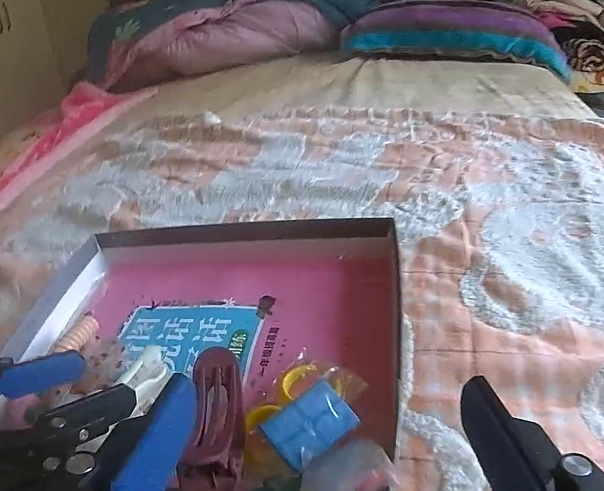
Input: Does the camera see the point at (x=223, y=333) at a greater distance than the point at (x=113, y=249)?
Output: No.
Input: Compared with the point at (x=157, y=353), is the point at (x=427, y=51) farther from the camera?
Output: Yes.
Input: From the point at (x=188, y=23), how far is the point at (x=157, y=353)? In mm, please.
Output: I get 1208 mm.
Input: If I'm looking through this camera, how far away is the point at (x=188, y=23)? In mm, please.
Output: Maybe 1130 mm.
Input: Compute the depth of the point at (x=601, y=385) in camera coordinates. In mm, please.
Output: Depth: 194 mm.
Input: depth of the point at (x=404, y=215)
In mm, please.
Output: Close to 389 mm.
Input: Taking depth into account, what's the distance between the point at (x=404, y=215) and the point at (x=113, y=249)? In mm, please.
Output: Best guess: 297 mm.
